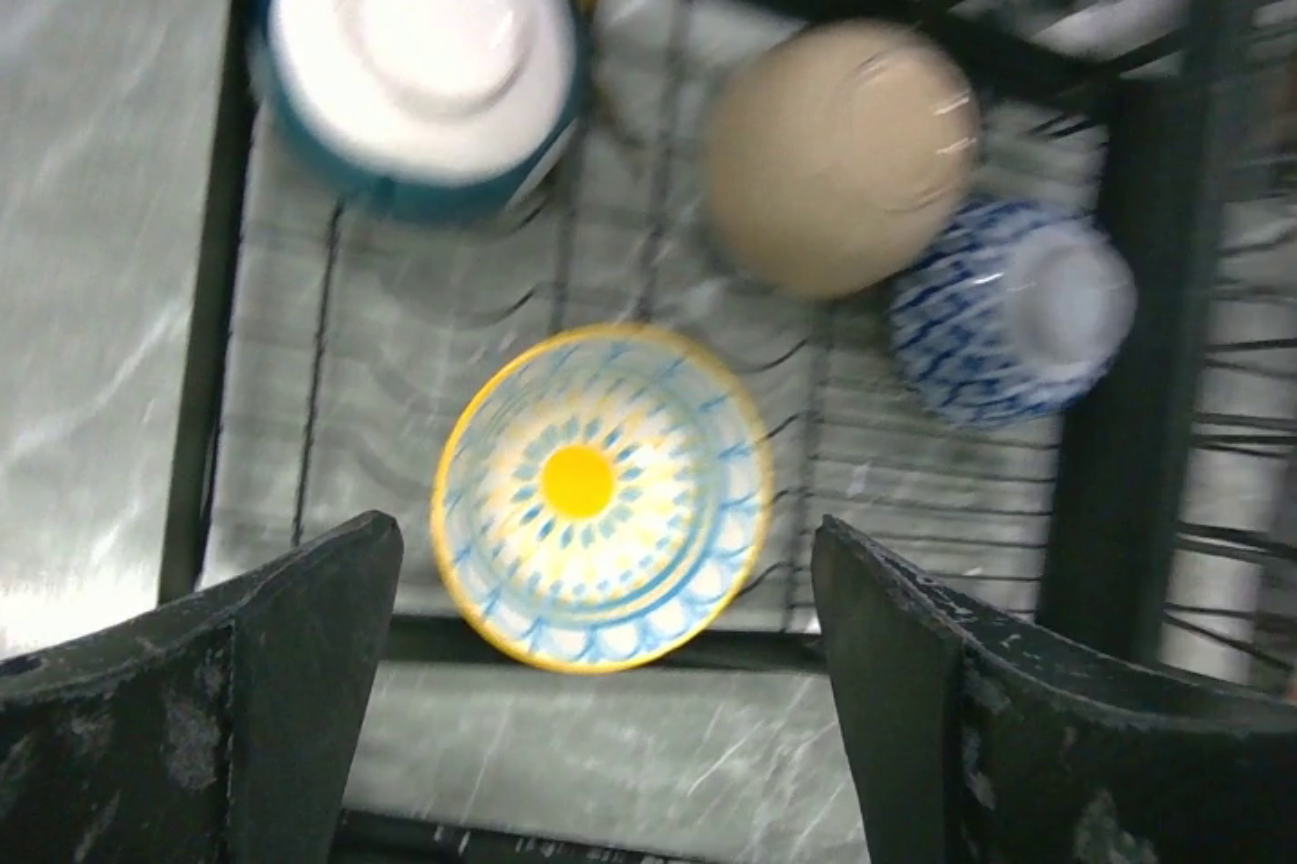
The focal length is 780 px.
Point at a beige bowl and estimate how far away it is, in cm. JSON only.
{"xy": [841, 141], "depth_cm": 29.0}
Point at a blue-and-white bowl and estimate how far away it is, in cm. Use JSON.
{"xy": [1011, 314], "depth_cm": 33.5}
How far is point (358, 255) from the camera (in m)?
0.317
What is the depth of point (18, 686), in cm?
6.8
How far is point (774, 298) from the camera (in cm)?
38.0
